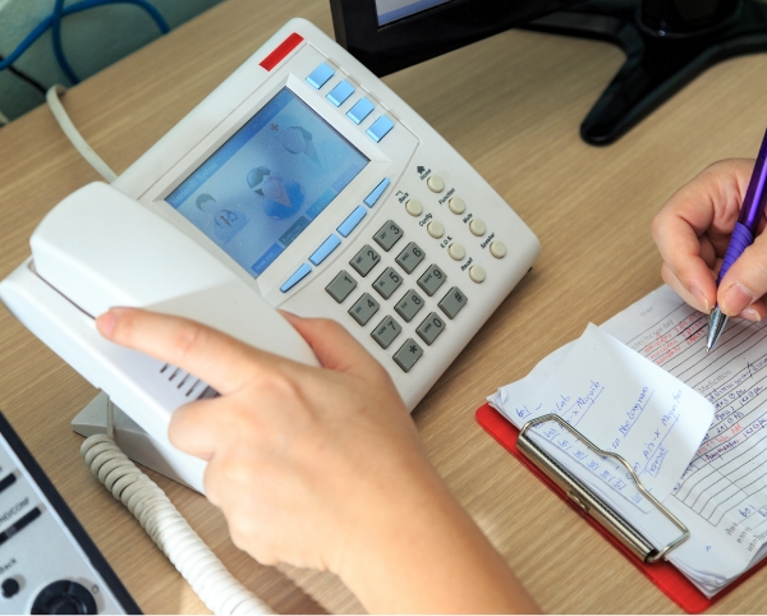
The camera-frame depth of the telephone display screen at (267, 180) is 750 millimetres.
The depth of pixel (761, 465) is 709 millimetres.
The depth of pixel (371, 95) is 791 millimetres.
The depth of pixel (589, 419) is 727 millimetres.
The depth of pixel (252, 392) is 611 millimetres.
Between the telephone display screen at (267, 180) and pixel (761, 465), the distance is 334 millimetres.
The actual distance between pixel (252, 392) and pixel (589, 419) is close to 220 millimetres.
